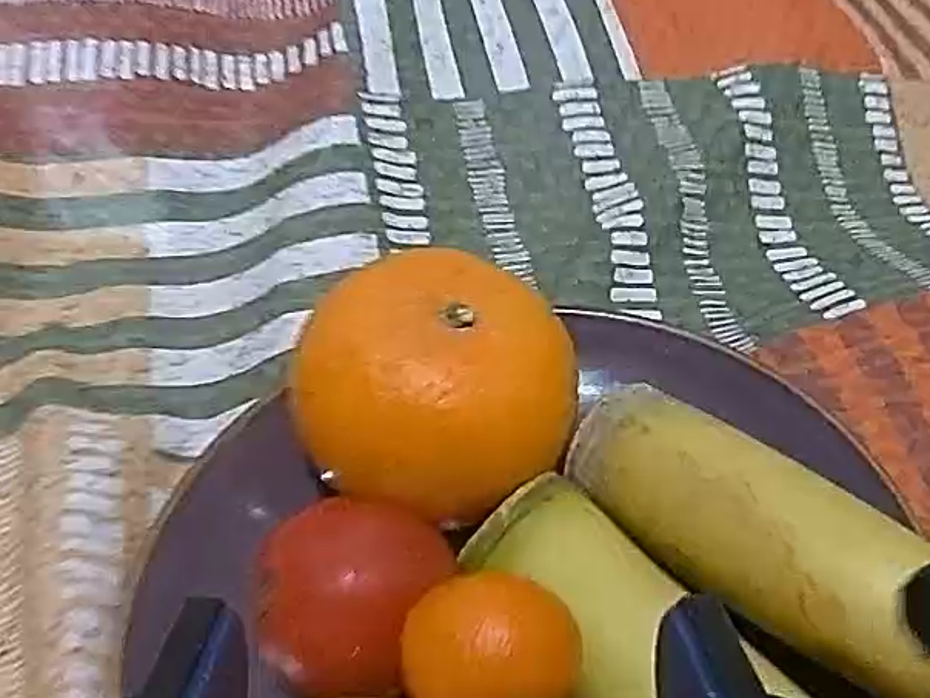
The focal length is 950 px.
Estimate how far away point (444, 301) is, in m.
0.207
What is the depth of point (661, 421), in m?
0.211
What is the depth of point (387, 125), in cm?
30.9
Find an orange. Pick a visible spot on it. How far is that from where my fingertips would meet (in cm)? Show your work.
Where the fingertips would meet: at (456, 623), depth ≈ 13.1 cm
Orange: at (433, 375), depth ≈ 20.0 cm
Ahead = object depth - fingertip depth = 20.0 - 13.1 = 6.9 cm
Right of the fingertips ≈ -0.5 cm
Down from the fingertips ≈ -3.5 cm
Distance = √(ahead² + right² + down²) = √(6.9² + (-0.5)² + (-3.5)²) = 7.8 cm
